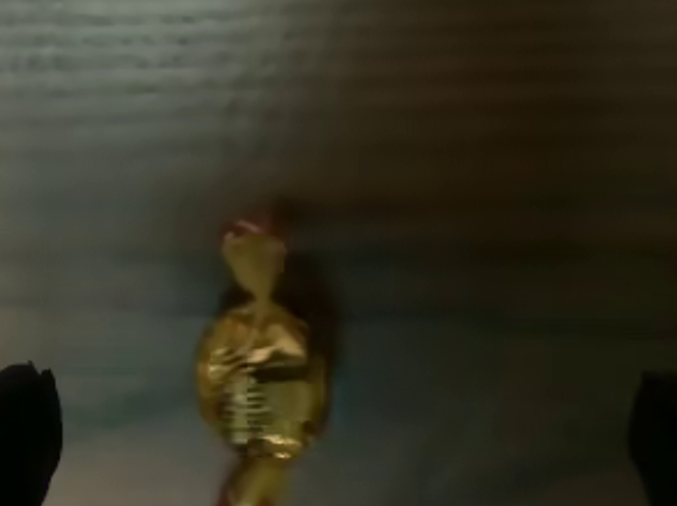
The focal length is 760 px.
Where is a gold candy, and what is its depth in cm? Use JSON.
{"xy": [259, 384], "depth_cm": 11.5}
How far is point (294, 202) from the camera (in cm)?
12.4
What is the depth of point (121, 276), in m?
0.13
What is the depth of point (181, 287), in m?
0.13
